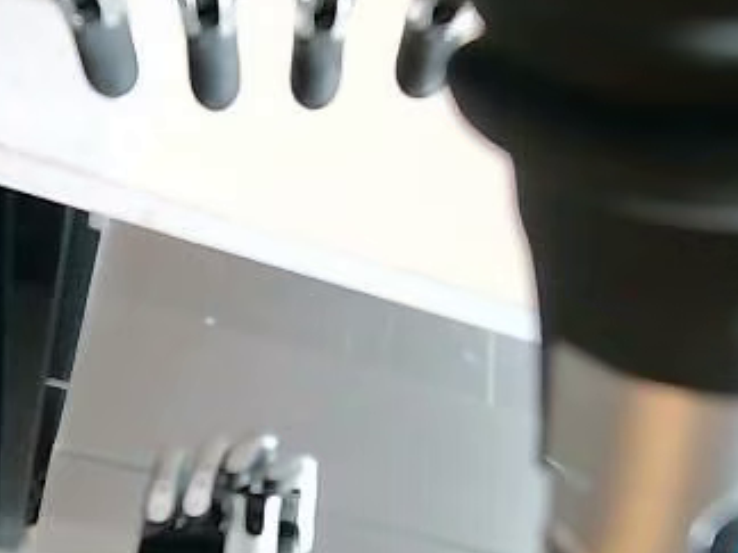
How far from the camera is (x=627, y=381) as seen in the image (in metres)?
0.070

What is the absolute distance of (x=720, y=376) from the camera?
6.5 centimetres

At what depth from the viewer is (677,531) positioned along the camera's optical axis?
7.6 centimetres

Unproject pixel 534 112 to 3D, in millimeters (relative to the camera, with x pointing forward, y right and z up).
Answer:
(61, 13, 13)

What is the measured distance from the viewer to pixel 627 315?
0.066 meters

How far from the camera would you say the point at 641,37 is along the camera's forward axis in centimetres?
5.3

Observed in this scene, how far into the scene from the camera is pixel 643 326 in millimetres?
66

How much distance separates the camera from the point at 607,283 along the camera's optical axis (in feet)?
0.216

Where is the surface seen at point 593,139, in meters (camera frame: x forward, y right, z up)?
(0.059, 0.017, 0.011)

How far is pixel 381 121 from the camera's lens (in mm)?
179

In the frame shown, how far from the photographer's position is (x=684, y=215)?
0.189ft
